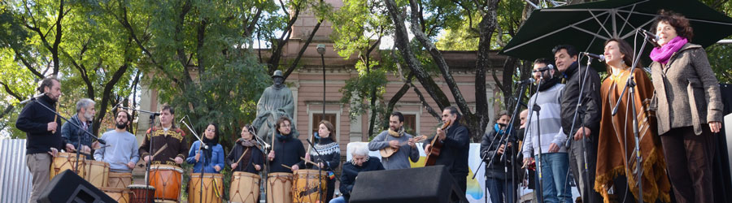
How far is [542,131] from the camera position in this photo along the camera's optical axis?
255 inches

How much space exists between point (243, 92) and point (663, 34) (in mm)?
15160

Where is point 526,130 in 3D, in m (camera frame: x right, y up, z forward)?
(1.52, -0.27, 6.21)

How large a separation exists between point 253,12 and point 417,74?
7313 millimetres

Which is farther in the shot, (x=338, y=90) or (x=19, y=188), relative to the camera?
(x=338, y=90)

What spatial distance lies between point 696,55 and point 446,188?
7.44ft

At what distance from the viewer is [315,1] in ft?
78.9

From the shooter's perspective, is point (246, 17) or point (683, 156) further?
point (246, 17)

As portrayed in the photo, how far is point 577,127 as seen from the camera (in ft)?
18.7

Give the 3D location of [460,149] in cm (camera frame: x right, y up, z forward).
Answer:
(120, -61, 832)

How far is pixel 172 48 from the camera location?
63.5 feet

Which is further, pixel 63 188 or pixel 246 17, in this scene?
pixel 246 17

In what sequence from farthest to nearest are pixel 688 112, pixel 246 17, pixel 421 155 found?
pixel 246 17, pixel 421 155, pixel 688 112

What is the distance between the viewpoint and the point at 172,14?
62.1 feet

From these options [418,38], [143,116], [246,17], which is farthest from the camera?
[143,116]

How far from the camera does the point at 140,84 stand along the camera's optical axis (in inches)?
1062

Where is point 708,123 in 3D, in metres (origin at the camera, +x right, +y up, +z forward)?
(2.50, -0.16, 4.80)

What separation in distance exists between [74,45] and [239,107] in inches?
272

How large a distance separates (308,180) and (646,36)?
544 cm

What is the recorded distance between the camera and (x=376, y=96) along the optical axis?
77.2 feet

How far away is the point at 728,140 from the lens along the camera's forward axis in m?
5.22

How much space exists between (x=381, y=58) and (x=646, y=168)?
19395mm

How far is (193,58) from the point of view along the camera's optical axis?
21.7 metres
